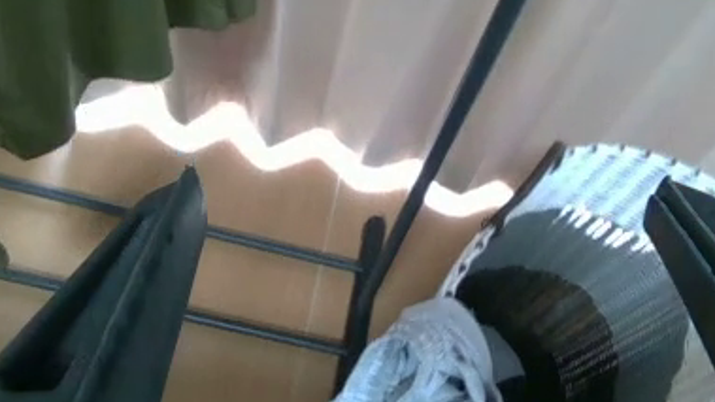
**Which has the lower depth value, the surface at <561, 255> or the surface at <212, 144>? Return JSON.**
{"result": "surface at <561, 255>"}

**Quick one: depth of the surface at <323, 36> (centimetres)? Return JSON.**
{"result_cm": 102.5}

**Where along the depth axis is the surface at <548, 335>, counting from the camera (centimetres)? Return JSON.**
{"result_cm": 104.2}

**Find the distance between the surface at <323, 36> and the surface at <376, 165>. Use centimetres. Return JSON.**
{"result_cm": 28.3}

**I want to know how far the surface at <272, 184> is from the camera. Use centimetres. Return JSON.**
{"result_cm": 110.8}

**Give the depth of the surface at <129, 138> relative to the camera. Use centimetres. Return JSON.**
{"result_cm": 108.1}

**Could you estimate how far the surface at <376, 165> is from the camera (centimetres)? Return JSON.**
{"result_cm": 120.2}

